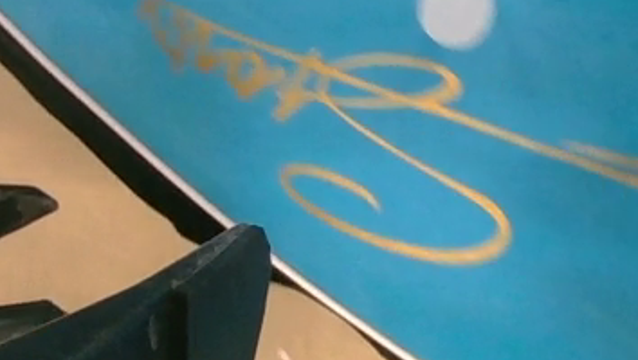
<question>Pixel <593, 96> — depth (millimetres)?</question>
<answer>169</answer>
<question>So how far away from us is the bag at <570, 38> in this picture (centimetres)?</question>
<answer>16.9</answer>
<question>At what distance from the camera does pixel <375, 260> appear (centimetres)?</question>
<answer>21.9</answer>
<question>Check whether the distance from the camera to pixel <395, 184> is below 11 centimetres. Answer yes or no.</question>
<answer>no</answer>
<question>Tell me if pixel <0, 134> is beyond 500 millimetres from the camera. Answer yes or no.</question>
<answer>no</answer>
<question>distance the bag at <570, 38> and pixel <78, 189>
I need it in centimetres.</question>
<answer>23.5</answer>
